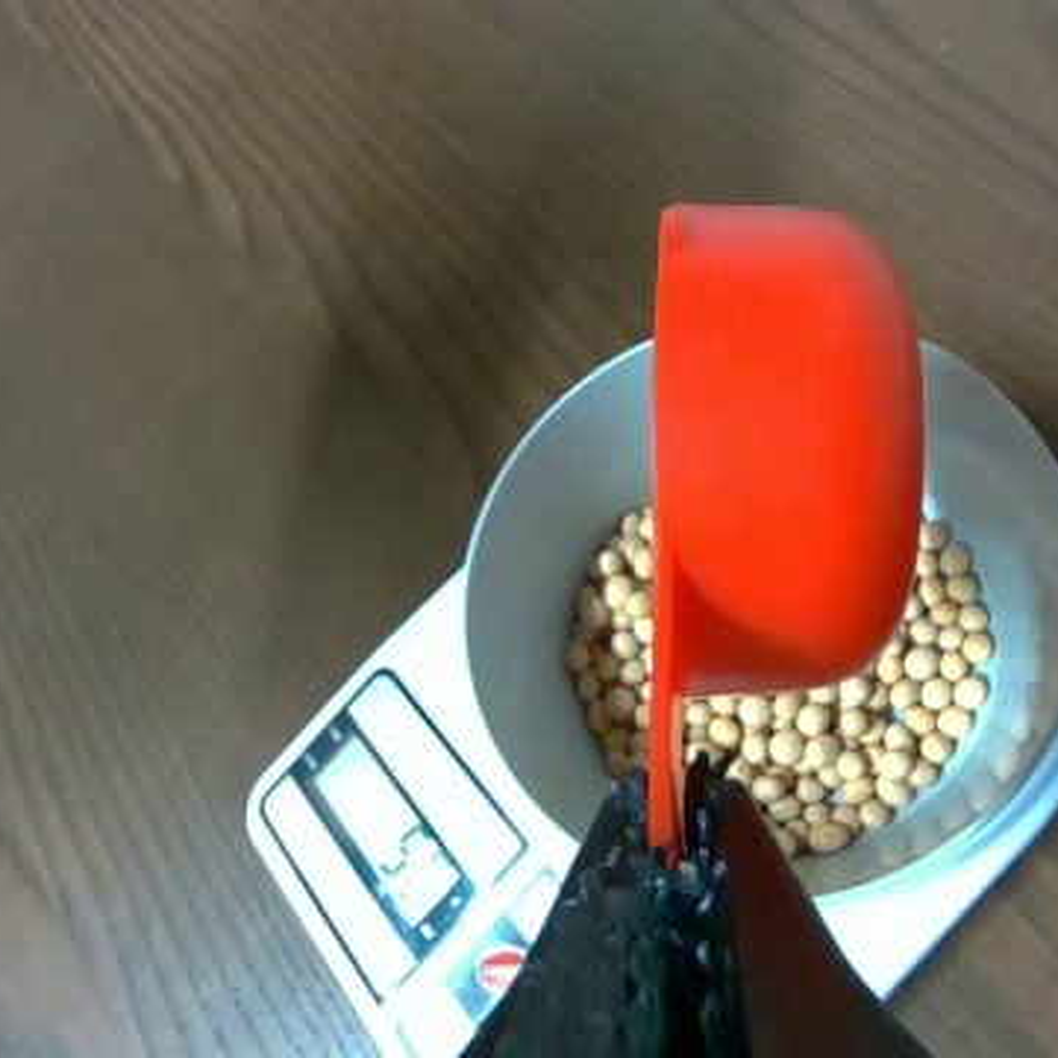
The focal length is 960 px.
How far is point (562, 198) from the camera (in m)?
0.350
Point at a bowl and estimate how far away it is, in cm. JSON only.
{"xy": [577, 474], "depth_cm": 21.6}
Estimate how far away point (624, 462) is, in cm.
22.3
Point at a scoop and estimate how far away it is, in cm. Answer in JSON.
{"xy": [786, 339], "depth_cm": 9.6}
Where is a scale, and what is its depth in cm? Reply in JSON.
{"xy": [412, 850], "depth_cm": 24.5}
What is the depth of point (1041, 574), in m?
0.204
